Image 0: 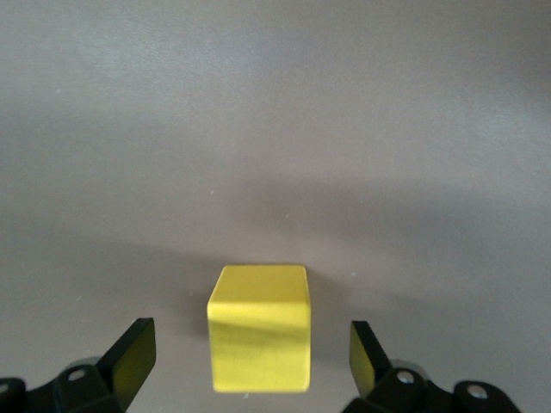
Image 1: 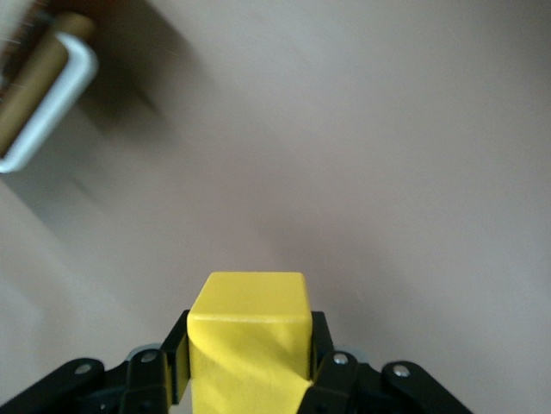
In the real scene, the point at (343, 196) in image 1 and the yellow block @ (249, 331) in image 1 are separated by 30.9 cm, point to point.
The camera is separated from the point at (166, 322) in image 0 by 21.5 cm.
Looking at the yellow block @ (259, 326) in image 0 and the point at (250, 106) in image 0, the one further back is the point at (250, 106) in image 0.
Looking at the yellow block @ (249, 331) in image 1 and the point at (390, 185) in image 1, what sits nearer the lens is the yellow block @ (249, 331) in image 1.
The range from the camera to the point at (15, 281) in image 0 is 21.3 cm.
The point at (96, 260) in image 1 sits 51.0 cm from the camera.
